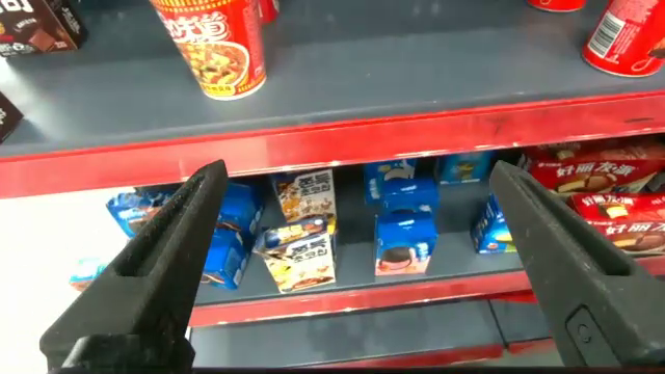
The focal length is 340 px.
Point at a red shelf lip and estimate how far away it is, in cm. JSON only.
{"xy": [343, 131], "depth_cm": 30.6}
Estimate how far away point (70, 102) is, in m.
0.340
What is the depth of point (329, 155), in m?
0.317
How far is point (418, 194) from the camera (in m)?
0.602
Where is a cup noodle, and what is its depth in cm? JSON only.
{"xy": [213, 47], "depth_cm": 27.7}
